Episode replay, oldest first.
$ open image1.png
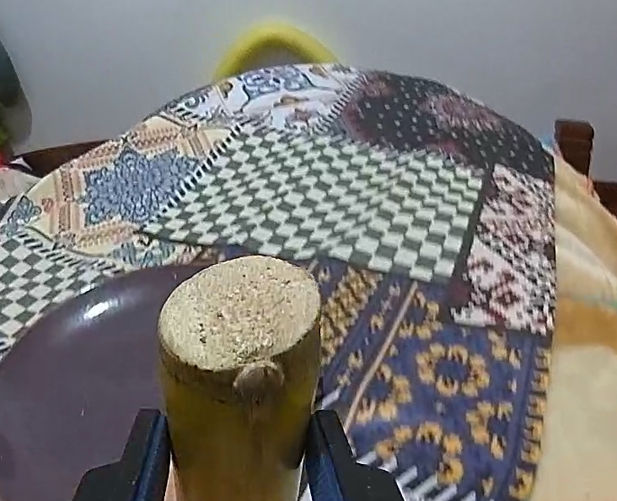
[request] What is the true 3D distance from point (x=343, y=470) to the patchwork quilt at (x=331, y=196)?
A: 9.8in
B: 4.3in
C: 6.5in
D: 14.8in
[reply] D
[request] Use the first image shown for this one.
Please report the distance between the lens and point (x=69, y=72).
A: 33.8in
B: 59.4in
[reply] B
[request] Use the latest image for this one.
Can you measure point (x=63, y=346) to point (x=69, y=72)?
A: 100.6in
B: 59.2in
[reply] B
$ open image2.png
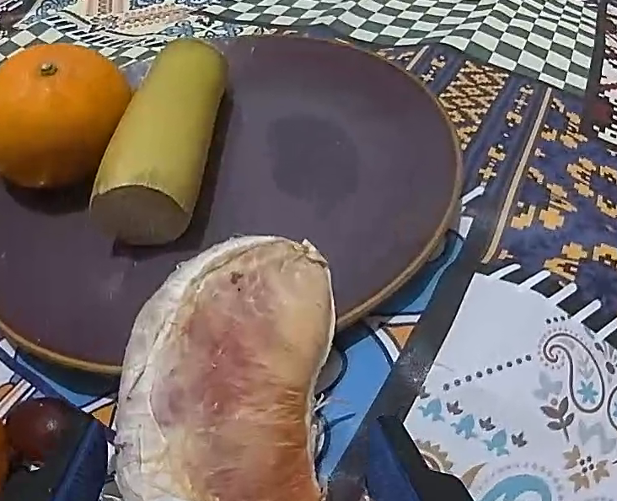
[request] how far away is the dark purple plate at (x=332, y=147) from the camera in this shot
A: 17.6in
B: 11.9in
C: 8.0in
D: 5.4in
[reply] C
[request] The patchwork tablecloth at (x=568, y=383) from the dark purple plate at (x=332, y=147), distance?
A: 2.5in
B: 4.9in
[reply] B
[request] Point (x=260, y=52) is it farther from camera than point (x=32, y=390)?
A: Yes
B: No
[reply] A
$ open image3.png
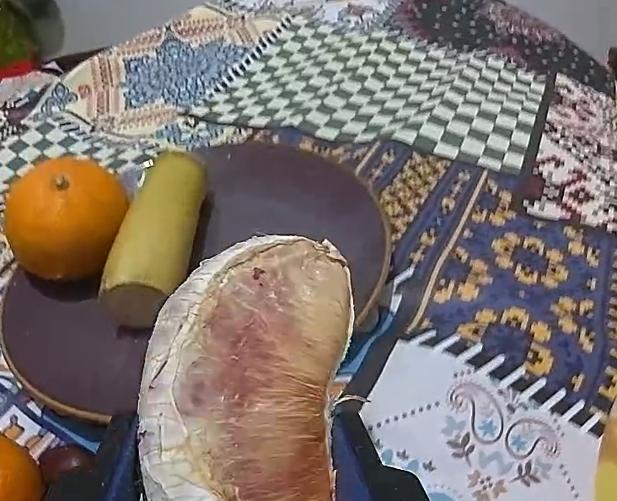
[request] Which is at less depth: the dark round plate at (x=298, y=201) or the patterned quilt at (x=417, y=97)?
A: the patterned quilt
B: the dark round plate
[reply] B
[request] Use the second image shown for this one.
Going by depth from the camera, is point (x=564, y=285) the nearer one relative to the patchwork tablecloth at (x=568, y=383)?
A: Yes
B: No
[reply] B
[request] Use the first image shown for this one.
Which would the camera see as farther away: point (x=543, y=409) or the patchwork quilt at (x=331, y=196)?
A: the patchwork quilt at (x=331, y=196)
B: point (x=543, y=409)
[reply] A
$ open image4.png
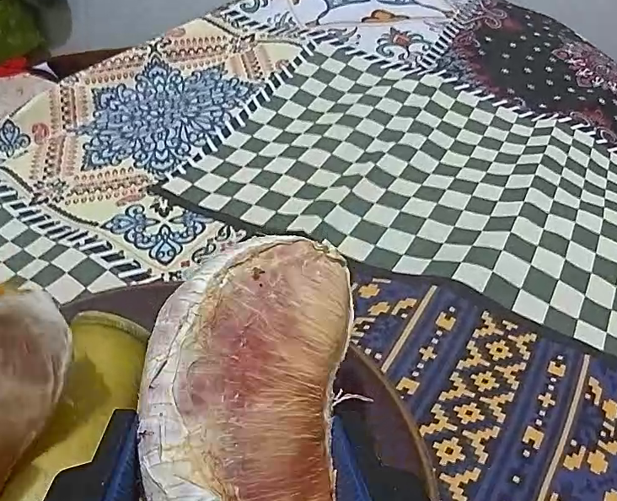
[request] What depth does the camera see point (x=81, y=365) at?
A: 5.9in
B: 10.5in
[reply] A
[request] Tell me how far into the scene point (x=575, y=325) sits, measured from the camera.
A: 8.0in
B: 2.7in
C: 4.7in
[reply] A
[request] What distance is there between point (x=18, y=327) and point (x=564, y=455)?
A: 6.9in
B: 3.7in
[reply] A
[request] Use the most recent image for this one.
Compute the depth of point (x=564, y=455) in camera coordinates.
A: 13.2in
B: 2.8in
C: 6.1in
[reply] C
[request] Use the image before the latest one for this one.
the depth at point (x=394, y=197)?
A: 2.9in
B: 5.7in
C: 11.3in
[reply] C
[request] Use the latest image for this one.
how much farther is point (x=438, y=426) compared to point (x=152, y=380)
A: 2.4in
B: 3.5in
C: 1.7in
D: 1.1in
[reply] A
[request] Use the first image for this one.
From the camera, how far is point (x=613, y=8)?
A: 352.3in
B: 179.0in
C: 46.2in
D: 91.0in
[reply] C
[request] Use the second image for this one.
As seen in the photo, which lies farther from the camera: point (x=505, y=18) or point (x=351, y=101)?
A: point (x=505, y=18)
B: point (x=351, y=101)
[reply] A
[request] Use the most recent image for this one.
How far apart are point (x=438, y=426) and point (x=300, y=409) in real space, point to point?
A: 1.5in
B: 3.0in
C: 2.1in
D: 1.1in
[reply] B
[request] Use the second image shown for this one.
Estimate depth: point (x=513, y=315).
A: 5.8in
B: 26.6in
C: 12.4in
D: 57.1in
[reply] A
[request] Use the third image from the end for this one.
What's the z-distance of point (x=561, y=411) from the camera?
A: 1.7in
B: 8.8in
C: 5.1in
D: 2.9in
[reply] C
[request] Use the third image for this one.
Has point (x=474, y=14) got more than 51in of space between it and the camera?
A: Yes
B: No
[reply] B
